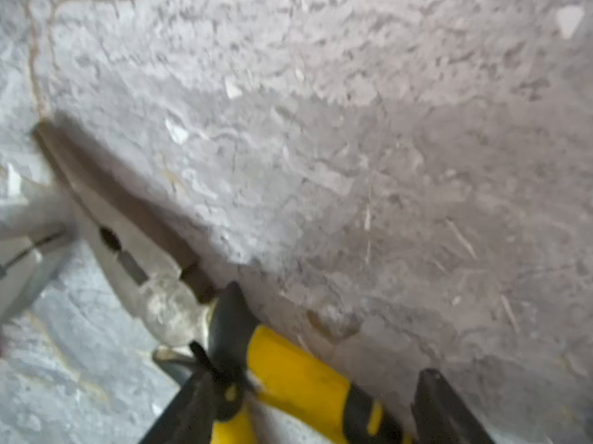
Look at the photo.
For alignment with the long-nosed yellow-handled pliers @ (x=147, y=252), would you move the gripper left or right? left
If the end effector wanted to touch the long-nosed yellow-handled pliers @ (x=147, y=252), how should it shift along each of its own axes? left: 46 mm, up: 26 mm, forward: 19 mm
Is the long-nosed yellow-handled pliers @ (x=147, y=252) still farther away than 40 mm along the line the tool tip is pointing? no
